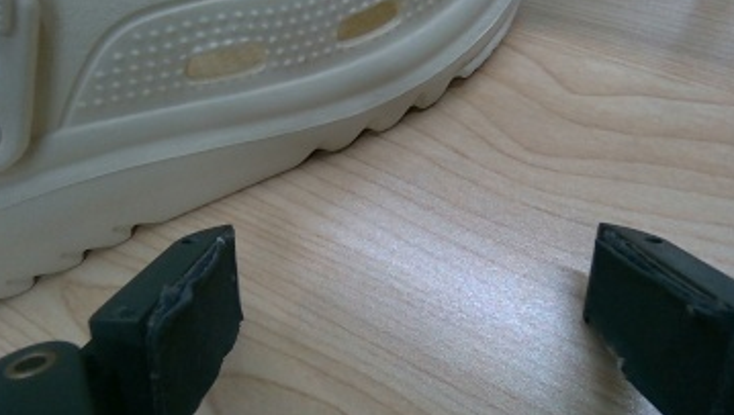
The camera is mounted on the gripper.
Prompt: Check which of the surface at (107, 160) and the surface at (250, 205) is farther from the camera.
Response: Seen from the camera, of the surface at (107, 160) and the surface at (250, 205) the further one is the surface at (250, 205).

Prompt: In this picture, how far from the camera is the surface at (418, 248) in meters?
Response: The depth of the surface at (418, 248) is 0.116 m.

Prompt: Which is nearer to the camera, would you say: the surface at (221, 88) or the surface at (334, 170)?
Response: Comparing how far the surface at (221, 88) and the surface at (334, 170) are from the camera, the nearer is the surface at (221, 88).

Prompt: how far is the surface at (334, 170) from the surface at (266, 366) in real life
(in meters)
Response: The actual distance between the surface at (266, 366) and the surface at (334, 170) is close to 0.058 m.

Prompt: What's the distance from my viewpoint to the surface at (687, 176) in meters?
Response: The surface at (687, 176) sits 0.113 m from the camera.

